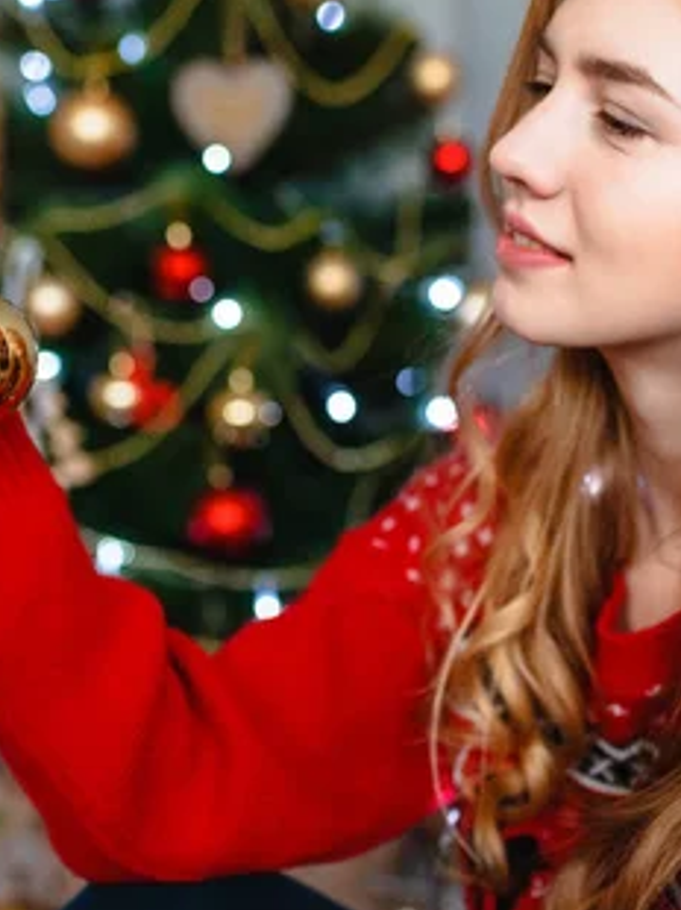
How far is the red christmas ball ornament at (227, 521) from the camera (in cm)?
190.2
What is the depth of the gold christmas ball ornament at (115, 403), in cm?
195.7
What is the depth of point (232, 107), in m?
2.025
